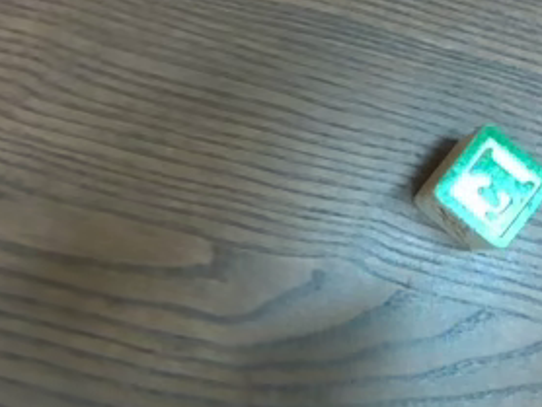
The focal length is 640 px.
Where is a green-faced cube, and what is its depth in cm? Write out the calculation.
Pixel: (490, 185)
Edge pixels: (445, 158), (525, 223)
Size in pixels = √((525 − 445)² + (223 − 158)²) = 103 px
Actual size ≈ 3.3 cm
Distance from the camera = focal length × actual size ÷ size in pixels = 640 × 3.3 ÷ 103 = 20.5 cm
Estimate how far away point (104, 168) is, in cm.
22.0
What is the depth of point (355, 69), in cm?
23.1
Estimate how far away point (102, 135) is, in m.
0.221
